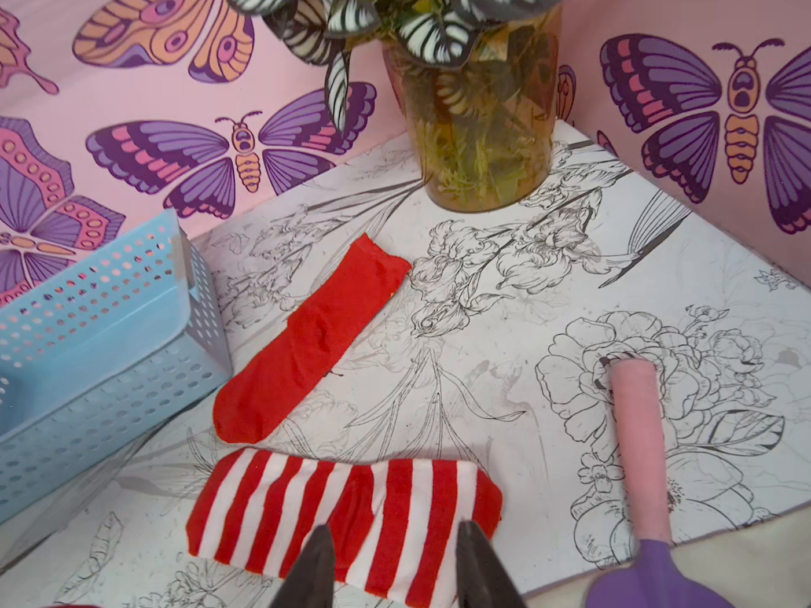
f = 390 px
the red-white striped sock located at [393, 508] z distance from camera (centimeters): 25.1
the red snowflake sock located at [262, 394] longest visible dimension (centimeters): 21.5
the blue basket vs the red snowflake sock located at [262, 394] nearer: red snowflake sock
